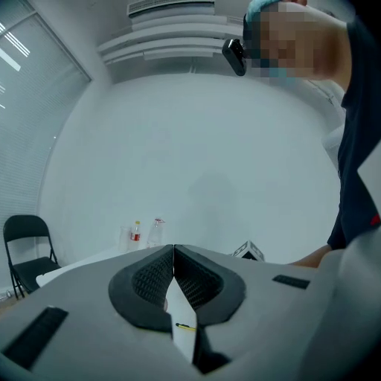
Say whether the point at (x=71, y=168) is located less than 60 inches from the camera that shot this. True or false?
True
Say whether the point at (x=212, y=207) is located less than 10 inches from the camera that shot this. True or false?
False
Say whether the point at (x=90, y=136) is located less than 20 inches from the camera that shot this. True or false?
False
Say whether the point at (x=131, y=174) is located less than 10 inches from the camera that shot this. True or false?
False
